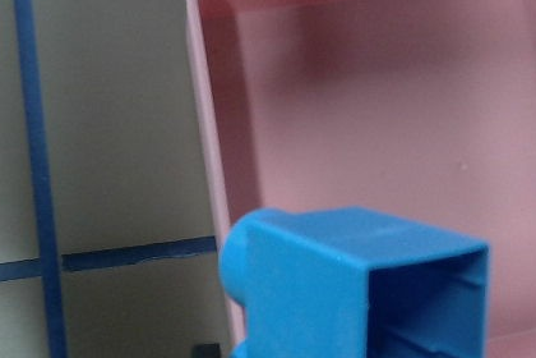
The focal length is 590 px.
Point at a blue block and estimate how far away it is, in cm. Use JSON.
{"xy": [364, 301], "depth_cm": 10.6}
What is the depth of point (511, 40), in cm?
36.8
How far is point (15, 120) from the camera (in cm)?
33.9
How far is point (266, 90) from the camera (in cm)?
34.9
